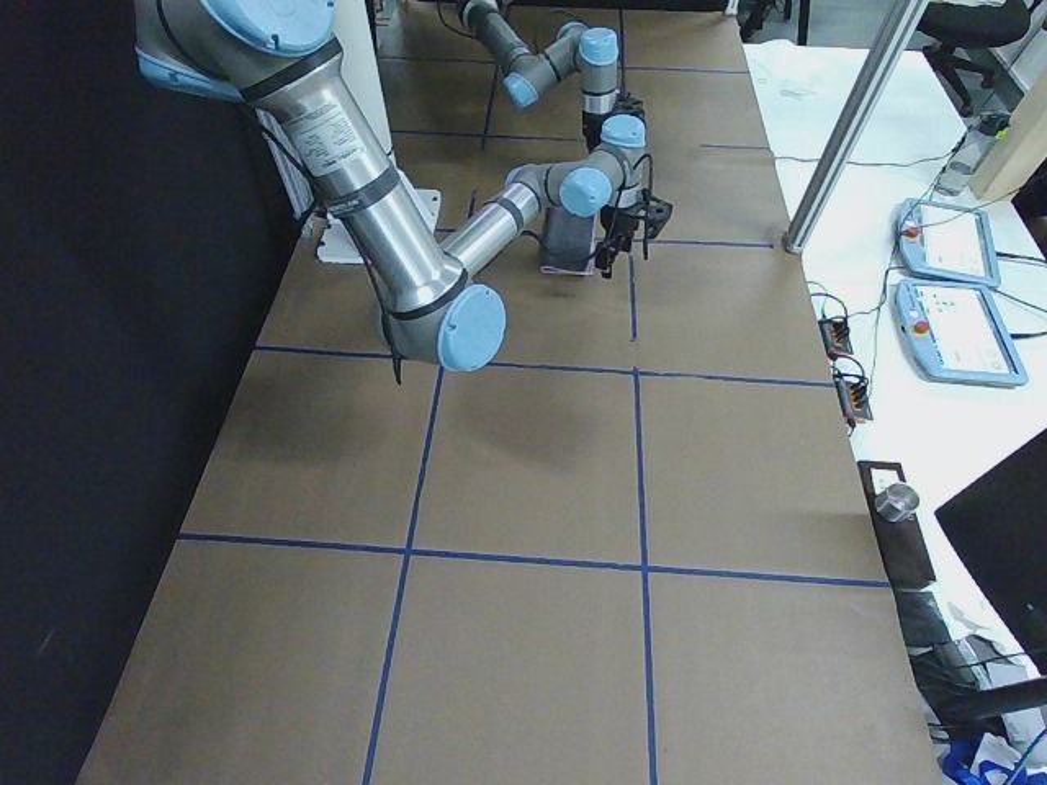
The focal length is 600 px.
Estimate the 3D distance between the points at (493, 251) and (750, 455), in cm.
60.4
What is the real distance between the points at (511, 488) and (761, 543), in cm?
44.0
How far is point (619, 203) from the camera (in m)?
1.126
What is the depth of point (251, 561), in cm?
101.0
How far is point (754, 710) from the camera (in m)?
0.884
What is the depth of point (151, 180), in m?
1.003
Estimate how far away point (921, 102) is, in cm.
200.4
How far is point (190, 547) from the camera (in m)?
1.023
